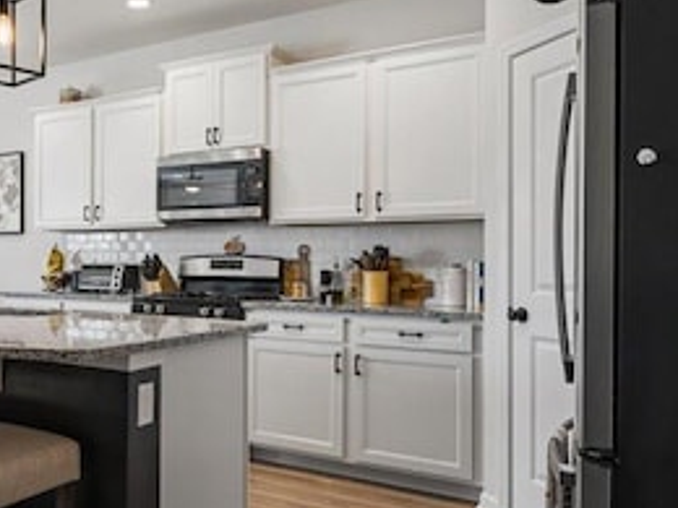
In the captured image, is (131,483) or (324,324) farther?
(324,324)

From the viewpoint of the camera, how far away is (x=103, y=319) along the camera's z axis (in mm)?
2938

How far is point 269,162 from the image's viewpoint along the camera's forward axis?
4.55 metres

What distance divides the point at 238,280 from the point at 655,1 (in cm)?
331

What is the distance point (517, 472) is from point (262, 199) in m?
2.03

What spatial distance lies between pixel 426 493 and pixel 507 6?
239cm

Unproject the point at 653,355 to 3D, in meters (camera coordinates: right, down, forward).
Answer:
(0.65, 0.23, 1.83)

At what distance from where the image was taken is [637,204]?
72.6 inches

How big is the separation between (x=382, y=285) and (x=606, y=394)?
2498mm

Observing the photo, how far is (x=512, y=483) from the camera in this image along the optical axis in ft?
11.8

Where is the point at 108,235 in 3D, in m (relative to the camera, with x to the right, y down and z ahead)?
(-1.76, -0.14, 5.41)

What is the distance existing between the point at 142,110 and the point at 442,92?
2019mm

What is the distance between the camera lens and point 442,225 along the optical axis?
4.49 meters

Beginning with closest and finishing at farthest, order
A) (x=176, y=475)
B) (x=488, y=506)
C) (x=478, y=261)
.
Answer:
(x=176, y=475), (x=488, y=506), (x=478, y=261)

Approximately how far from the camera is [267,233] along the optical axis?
16.1 ft

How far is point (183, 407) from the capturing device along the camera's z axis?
2.35 meters

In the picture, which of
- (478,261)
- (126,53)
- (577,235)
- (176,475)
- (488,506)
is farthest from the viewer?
(126,53)

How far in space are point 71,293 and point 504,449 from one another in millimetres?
3118

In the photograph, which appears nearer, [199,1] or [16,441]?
[16,441]

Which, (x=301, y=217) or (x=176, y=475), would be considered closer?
(x=176, y=475)

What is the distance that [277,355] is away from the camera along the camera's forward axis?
424 centimetres

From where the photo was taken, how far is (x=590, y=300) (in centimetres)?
189

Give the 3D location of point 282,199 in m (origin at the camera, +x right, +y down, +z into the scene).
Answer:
(-0.36, -0.32, 4.52)
